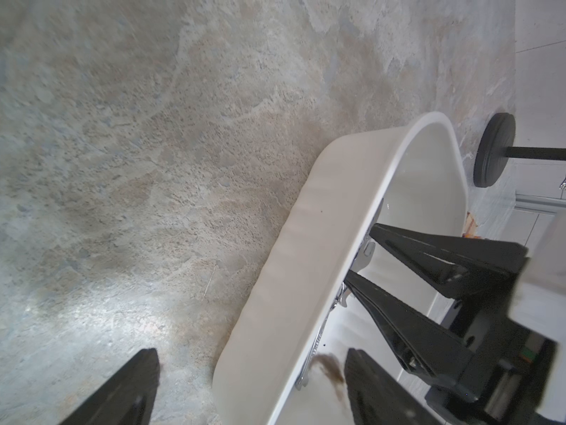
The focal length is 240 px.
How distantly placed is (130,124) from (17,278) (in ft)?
0.255

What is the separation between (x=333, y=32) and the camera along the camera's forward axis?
0.553 ft

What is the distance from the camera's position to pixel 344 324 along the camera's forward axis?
24.5 centimetres

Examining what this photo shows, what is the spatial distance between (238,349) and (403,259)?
5.44 inches

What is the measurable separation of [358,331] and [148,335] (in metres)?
0.190

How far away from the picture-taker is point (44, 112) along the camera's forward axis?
0.083 metres

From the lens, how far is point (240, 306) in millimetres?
168

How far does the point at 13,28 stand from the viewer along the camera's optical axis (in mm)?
74

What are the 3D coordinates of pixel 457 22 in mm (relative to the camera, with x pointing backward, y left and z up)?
(-274, -176, 181)

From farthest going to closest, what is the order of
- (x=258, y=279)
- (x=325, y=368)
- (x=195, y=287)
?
(x=325, y=368) > (x=258, y=279) > (x=195, y=287)

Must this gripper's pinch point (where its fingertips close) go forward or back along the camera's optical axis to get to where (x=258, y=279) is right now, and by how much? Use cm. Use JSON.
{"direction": "forward", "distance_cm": 7.4}

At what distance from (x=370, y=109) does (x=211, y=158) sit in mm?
149

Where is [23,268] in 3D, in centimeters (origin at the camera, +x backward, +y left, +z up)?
(-8.6, 10.9, -2.2)

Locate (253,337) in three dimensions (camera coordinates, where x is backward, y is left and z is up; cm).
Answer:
(-14.3, 1.9, -7.2)

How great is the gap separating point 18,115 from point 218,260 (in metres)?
0.109

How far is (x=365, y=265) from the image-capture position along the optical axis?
0.253m

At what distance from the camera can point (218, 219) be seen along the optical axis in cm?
14.1

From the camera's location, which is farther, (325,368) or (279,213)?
(325,368)

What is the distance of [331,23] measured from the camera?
0.166 m

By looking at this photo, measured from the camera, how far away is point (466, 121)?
35.3cm

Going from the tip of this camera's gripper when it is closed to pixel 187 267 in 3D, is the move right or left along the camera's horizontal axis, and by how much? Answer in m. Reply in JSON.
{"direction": "left", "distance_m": 0.046}

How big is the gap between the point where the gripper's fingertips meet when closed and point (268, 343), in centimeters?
4.3

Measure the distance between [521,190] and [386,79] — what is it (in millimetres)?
670

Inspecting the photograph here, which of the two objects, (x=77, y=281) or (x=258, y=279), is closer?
(x=77, y=281)

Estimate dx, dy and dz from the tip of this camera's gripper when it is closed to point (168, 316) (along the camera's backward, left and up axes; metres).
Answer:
(-0.040, 0.057, -0.004)

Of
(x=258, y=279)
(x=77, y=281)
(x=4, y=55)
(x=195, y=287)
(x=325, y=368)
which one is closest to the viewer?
(x=4, y=55)

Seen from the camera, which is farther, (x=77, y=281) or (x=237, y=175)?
(x=237, y=175)
